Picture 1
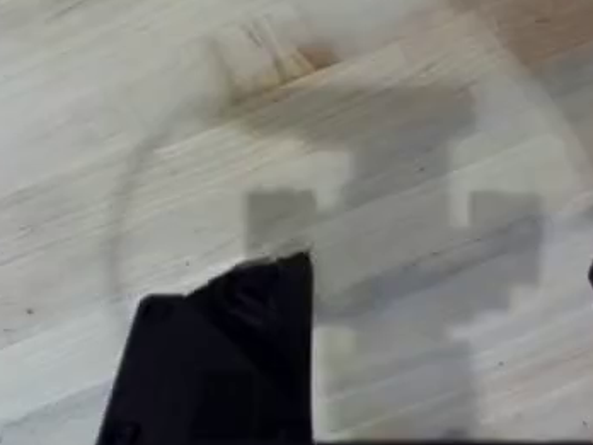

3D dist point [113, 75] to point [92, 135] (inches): 1.6
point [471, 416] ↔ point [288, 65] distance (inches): 10.4
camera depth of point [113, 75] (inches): 15.8
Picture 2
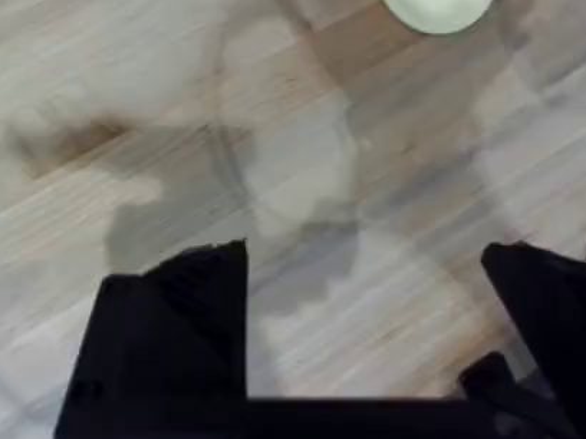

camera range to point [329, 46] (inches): 16.5
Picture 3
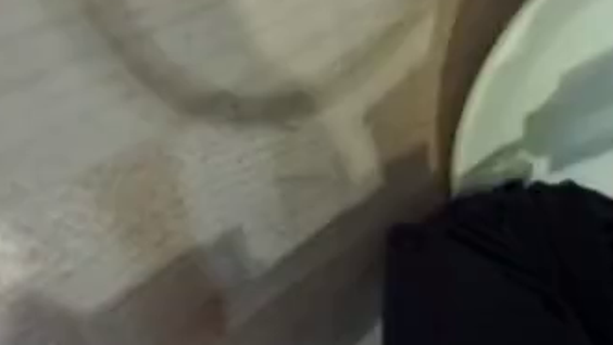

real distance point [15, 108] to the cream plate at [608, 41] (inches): 5.9
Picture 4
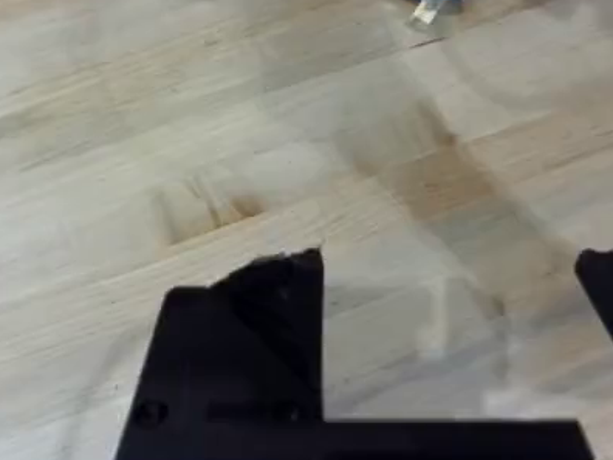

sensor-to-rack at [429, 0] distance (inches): 17.5
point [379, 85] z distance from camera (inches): 17.9
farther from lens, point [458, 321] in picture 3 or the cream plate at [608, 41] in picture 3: cream plate at [608, 41] in picture 3
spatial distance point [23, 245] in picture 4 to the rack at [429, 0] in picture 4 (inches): 14.3
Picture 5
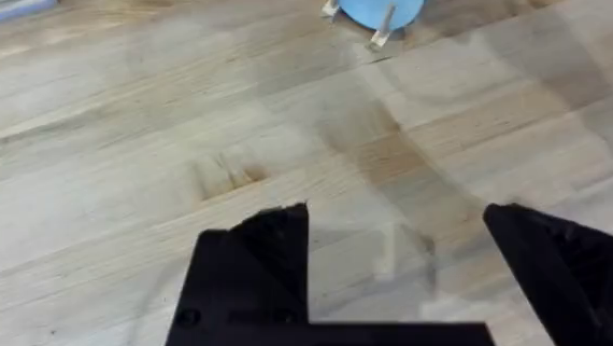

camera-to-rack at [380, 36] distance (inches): 18.2
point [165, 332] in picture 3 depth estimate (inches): 5.1
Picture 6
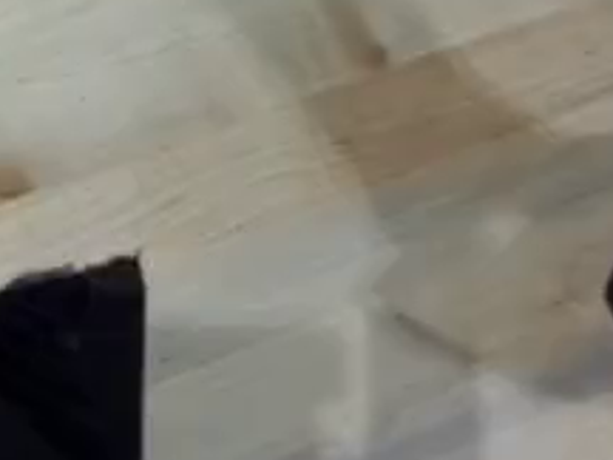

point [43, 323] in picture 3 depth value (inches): 4.3
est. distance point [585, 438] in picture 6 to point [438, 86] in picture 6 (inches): 6.3
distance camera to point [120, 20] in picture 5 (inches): 18.2
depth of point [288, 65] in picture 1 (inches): 15.6
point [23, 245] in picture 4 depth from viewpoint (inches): 16.6
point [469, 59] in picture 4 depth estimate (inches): 18.2
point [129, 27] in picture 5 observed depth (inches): 18.2
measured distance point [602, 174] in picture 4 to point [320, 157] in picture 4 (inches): 9.0
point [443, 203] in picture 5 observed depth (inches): 17.3
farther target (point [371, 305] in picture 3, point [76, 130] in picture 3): point [371, 305] in picture 3
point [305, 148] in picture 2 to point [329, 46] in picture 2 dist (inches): 3.3
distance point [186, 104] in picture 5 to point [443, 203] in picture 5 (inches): 12.2
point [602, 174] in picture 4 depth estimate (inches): 17.7
